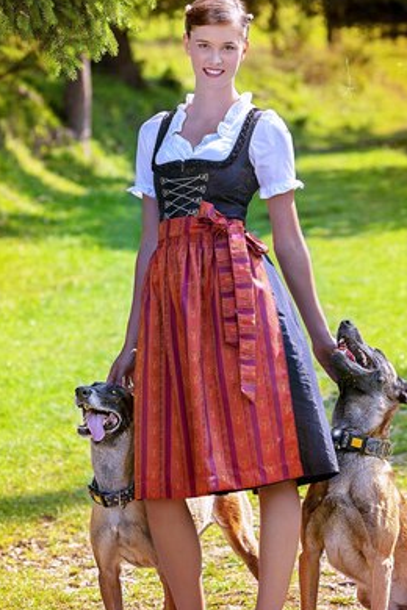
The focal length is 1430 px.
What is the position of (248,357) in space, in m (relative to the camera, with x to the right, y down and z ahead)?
(0.14, 0.17, 4.64)

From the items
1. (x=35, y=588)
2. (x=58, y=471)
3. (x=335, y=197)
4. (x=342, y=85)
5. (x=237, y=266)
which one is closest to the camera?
(x=237, y=266)

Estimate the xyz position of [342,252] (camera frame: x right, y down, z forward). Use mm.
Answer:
(1599, -605, 16441)

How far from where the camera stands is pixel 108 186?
2257cm

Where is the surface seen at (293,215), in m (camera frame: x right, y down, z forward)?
(0.31, -0.31, 4.88)

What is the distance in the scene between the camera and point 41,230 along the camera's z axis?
1761 cm

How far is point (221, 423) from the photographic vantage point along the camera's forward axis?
184 inches

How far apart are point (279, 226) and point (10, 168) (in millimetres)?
15691

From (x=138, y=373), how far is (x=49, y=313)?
8578 mm

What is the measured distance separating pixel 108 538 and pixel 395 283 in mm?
9574

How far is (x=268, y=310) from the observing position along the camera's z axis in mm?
4719

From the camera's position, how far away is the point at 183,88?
3291 centimetres

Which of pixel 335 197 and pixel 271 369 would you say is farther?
pixel 335 197

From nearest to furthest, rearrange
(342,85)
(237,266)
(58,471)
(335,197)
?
(237,266), (58,471), (335,197), (342,85)

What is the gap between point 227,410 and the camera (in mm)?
4663

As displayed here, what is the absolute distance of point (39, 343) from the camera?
12078 millimetres

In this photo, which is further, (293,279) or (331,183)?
(331,183)

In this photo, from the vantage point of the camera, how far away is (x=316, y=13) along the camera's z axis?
24.2m

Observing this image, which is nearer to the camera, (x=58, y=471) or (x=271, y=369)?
(x=271, y=369)

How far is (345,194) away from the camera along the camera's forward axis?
2187 centimetres

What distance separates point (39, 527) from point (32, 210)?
38.3ft

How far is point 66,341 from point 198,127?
24.3 ft

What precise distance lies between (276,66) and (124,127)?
1479 cm
